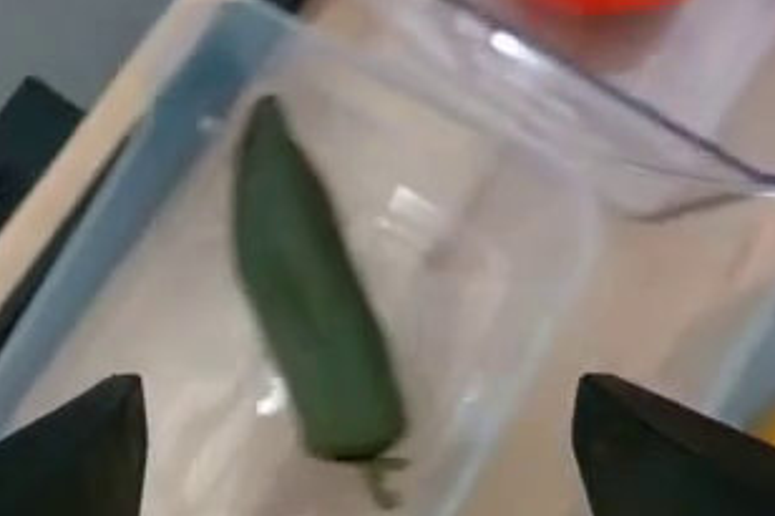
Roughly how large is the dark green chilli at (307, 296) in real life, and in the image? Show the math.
True size: about 13.9 cm
Edges: (245, 132), (386, 504)
Apparent size = sqrt((386 - 245)^2 + (504 - 132)^2) = 398 px
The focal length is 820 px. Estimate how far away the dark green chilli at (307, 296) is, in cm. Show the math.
Depth = focal length * true size / apparent size = 820 * 13.9 / 398 = 28.6 cm
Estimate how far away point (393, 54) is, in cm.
31.3
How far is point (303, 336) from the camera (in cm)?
26.4
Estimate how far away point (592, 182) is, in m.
0.297
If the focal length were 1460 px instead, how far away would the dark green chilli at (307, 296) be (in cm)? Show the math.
Depth = focal length * true size / apparent size = 1460 * 13.9 / 398 = 51.0 cm
